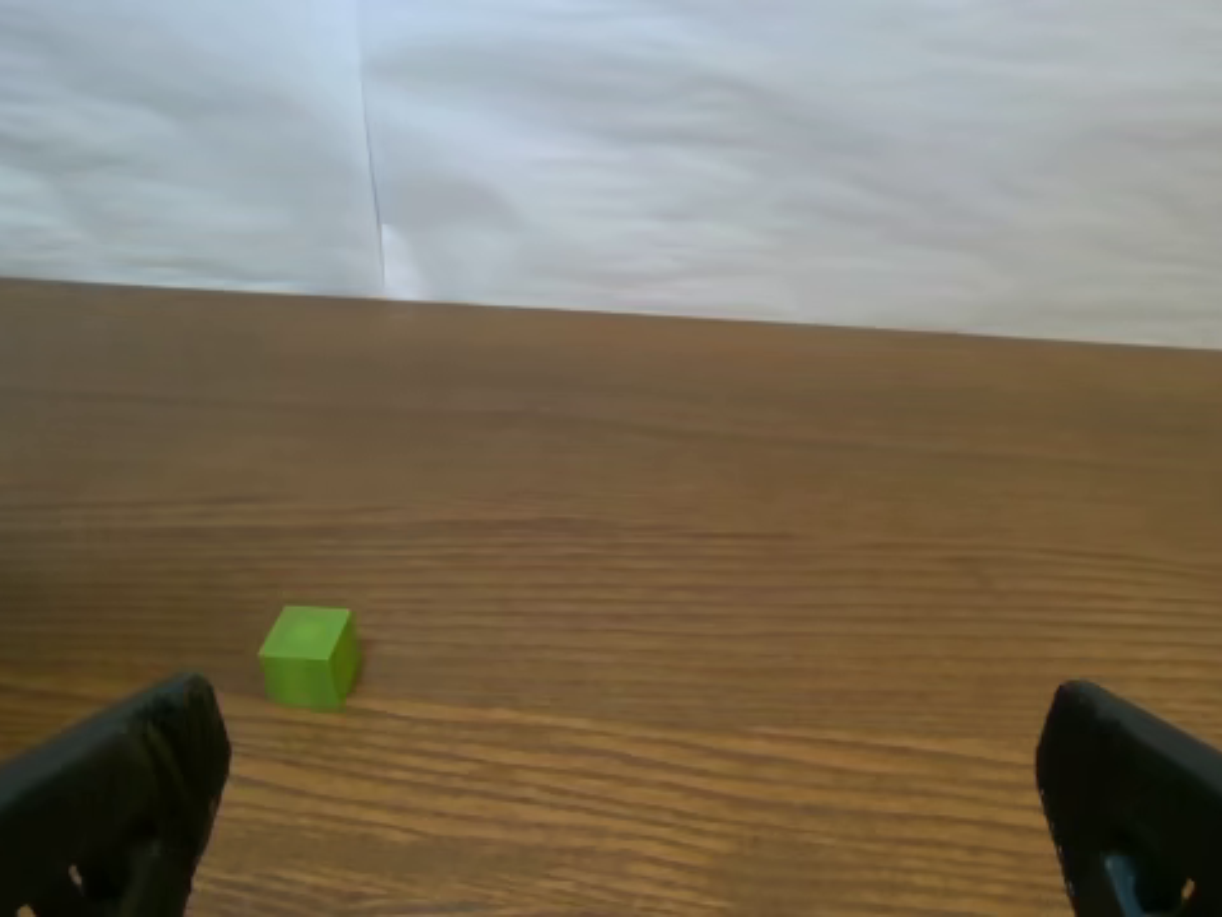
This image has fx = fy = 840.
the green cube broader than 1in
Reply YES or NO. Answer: YES
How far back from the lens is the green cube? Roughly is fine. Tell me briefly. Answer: The camera is separated from the green cube by 12in.
